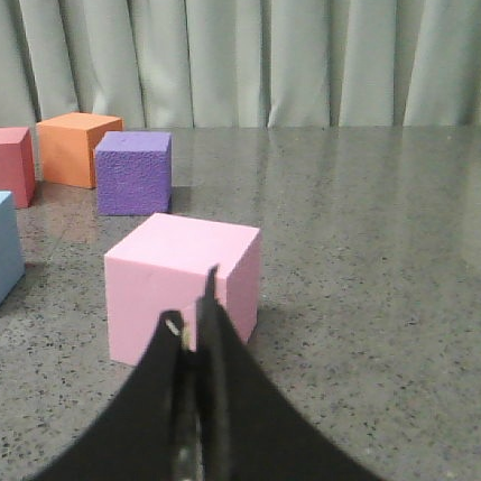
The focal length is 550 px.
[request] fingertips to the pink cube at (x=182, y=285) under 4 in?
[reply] no
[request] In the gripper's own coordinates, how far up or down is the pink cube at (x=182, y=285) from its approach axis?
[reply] 2.1 in down
